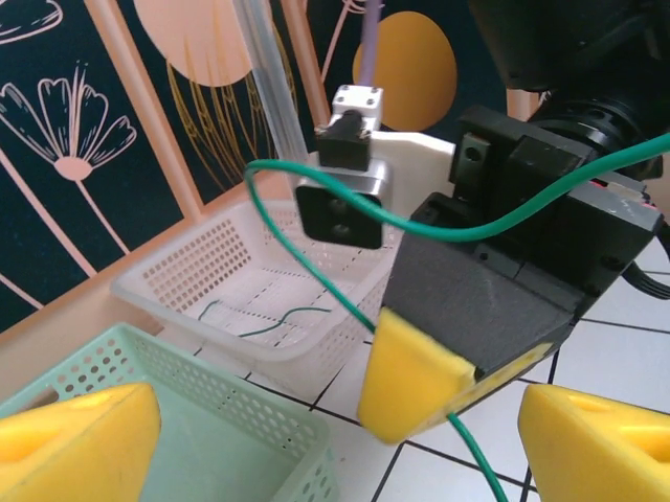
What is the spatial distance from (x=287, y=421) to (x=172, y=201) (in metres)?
0.440

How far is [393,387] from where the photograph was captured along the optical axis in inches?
4.97

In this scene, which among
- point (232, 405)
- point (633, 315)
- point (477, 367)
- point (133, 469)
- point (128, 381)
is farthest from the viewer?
point (128, 381)

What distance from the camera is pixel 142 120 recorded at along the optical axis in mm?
594

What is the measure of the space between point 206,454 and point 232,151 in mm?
509

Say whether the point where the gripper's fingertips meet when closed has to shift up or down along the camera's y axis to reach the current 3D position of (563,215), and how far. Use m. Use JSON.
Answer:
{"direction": "up", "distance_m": 0.045}

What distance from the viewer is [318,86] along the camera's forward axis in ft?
2.437

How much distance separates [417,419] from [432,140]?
109 mm

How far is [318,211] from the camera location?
195 millimetres

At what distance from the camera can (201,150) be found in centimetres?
68.0

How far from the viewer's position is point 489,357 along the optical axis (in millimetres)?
117

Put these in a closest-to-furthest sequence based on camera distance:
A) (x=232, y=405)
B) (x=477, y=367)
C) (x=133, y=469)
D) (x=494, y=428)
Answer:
(x=133, y=469)
(x=477, y=367)
(x=494, y=428)
(x=232, y=405)

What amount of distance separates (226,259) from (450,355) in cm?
58.2

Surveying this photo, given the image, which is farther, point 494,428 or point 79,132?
point 79,132

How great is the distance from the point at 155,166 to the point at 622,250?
62.3cm

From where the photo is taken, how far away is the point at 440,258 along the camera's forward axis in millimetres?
137

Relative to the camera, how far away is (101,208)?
556 millimetres

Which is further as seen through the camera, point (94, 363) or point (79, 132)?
point (79, 132)

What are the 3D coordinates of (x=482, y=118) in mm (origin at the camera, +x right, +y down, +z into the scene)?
(49, -45, 136)

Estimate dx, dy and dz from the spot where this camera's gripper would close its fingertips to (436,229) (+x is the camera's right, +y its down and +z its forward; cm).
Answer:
(3.3, -4.2, 4.3)

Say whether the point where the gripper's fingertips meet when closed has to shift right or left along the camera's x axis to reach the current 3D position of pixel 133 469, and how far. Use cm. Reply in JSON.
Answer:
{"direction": "left", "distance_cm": 4.3}

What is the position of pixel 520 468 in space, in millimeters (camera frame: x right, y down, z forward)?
(146, 166, 318)

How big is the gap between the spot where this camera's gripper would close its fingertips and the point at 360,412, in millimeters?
44

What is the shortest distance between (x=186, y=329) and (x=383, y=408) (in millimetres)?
332

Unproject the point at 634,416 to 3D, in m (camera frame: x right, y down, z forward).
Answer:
(0.055, 0.030, 0.074)

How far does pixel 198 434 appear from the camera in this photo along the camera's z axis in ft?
1.372

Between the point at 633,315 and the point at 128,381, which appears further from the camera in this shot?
the point at 128,381
